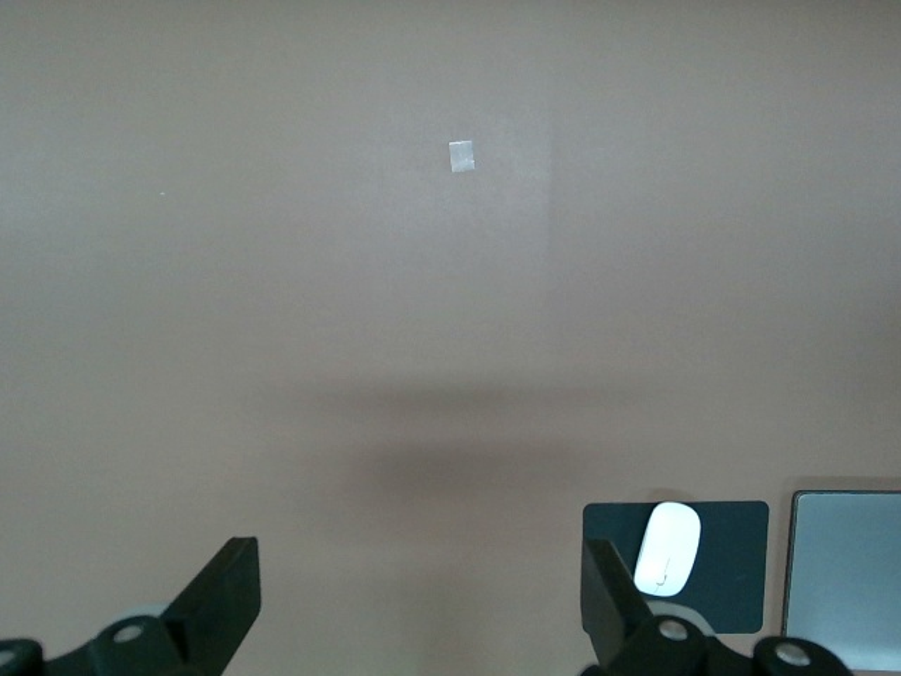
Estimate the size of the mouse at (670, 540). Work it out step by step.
Real size ≈ 11.0 cm
Opposite edges: (657, 595), (680, 503)
Size in pixels = √((680 − 657)² + (595 − 503)²) = 95 px
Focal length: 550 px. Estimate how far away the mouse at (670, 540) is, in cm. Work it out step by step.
Distance = focal length × real size / size in pixels = 550 × 11.0 / 95 = 63.7 cm
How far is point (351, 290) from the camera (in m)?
0.591
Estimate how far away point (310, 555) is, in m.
0.638
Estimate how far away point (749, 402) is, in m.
0.591
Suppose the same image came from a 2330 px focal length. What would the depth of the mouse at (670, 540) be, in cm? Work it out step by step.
Distance = focal length × real size / size in pixels = 2330 × 11.0 / 95 = 269.8 cm
